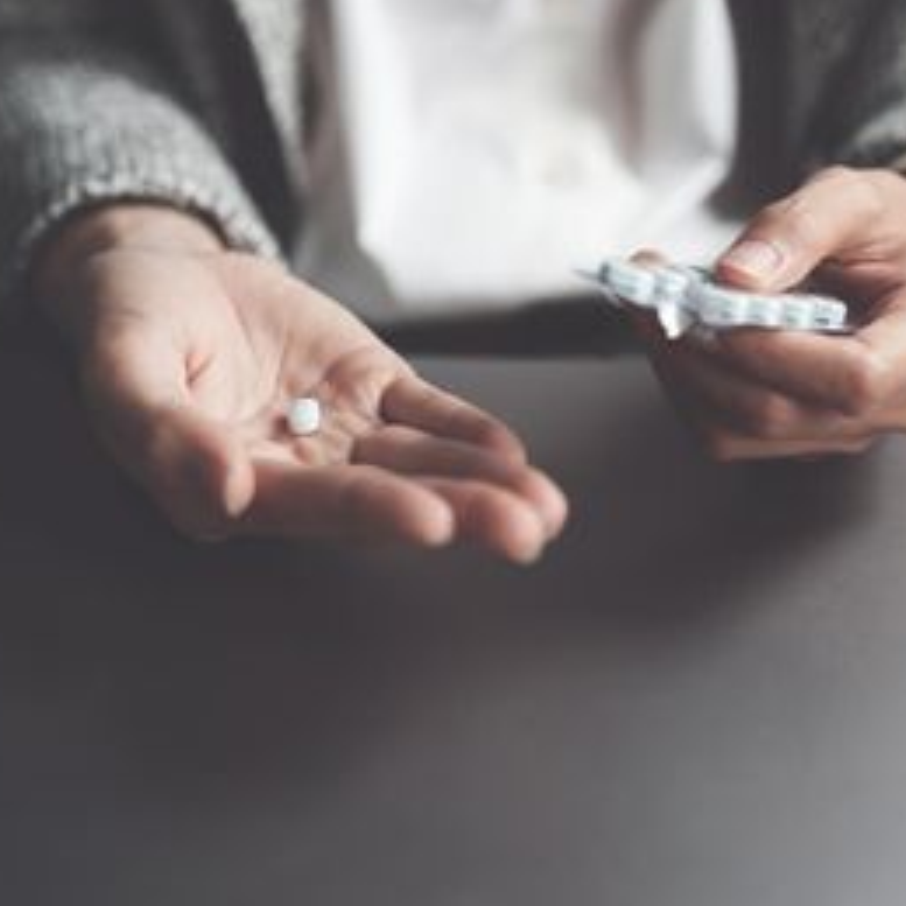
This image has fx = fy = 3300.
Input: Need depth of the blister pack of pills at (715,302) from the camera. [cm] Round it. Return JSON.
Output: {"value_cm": 100}
